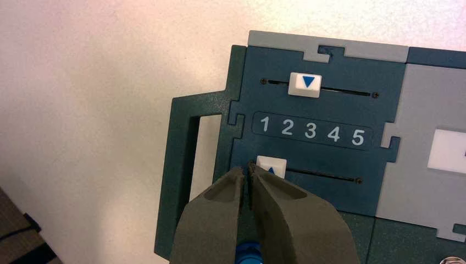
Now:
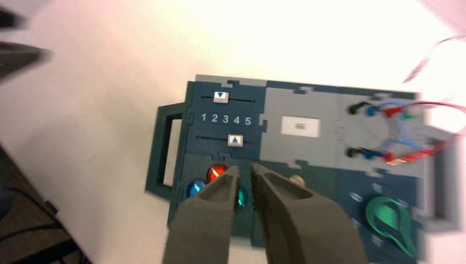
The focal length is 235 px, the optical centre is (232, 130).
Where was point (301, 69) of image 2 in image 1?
[436, 17]
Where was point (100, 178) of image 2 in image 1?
[92, 188]
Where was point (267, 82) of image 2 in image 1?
[410, 52]
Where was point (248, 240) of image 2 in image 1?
out of view
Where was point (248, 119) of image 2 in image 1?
[358, 132]
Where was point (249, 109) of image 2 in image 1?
[362, 112]
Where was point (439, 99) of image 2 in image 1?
out of view
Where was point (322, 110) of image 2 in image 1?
out of view
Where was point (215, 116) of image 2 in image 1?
[289, 123]
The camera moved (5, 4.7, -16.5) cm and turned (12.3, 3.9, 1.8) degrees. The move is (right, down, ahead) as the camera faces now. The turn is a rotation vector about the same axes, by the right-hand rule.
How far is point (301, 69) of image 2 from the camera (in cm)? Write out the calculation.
In image 1: (436, 17)
Lens distortion: small
Without the rotation = (436, 17) rotated by (-12.3, -3.9, -1.8) degrees = (394, 73)
Disparity in x = 394 − 301 = 93 px
Pixels from centre = 394 − 232 = 162 px
Depth = (focal length × move right − pixels from centre × move ahead) ÷ disparity = (235 × 5 − 162 × (-16.5)) ÷ 93 = (1175 − (-2673)) ÷ 93 = 3848 ÷ 93 = 41.4 cm
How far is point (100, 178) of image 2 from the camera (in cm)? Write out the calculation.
In image 1: (92, 188)
Lens distortion: small
Without the rotation = (92, 188) rotated by (-12.3, -3.9, -1.8) degrees = (59, 255)
Disparity in y = 255 − 178 = 77 px
Pixels from centre = 255 − 130 = 125 px
Depth = (focal length × move down − pixels from centre × move ahead) ÷ disparity = (235 × 4.7 − 125 × (-16.5)) ÷ 77 = (1104.5 − (-2062.5)) ÷ 77 = 3167 ÷ 77 = 41.1 cm
